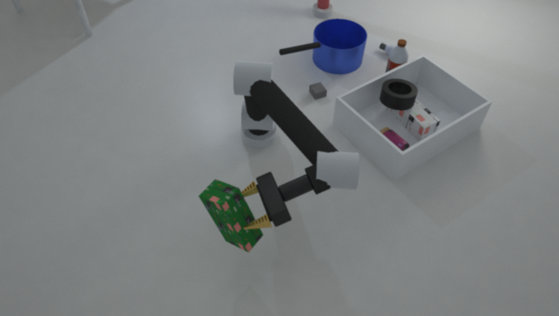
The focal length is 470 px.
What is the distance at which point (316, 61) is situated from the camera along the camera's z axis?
5.864 feet

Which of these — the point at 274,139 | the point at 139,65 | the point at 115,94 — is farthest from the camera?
the point at 139,65

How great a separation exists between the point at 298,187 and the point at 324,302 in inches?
12.05

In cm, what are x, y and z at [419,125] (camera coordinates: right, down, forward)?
(44.9, -10.5, 150.2)

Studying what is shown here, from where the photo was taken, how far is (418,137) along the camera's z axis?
1.530 meters

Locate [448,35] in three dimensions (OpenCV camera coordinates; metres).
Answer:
(0.701, -0.509, 1.942)

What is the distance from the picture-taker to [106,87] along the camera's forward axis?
5.600 ft

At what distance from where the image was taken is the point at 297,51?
1661mm

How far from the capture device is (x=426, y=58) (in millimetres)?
1644

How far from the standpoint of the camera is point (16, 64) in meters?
1.792

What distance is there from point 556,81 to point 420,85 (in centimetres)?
51.8

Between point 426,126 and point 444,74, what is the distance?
0.242 meters

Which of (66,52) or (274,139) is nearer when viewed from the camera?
(274,139)

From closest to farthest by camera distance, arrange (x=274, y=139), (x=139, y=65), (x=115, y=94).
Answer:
(x=274, y=139), (x=115, y=94), (x=139, y=65)

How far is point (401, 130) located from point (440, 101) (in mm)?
217

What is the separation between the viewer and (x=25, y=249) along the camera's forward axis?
1.272 m

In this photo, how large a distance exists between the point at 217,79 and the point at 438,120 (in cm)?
79.3

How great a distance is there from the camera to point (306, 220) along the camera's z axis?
1.341 m

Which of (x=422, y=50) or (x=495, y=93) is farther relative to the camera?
(x=422, y=50)

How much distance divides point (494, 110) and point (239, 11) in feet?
3.658

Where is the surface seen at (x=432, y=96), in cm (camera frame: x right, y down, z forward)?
(55.0, -22.2, 168.8)

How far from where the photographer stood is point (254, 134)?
1510mm

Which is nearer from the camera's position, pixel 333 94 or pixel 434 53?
pixel 333 94
